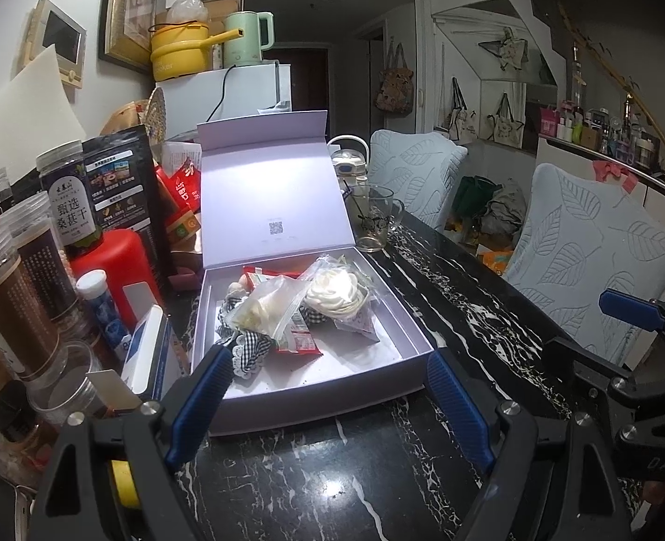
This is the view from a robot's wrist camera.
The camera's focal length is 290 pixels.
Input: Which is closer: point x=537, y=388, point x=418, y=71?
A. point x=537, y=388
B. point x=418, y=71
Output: A
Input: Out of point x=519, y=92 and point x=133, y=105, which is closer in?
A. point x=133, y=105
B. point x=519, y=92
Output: A
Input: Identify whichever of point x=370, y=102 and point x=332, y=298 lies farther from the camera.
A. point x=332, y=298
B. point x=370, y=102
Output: B
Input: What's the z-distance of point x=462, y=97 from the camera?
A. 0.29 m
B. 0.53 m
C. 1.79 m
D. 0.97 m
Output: C
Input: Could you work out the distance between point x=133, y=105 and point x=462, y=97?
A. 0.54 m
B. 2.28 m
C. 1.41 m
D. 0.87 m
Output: B
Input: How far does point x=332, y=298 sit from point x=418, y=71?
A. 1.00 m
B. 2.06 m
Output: B
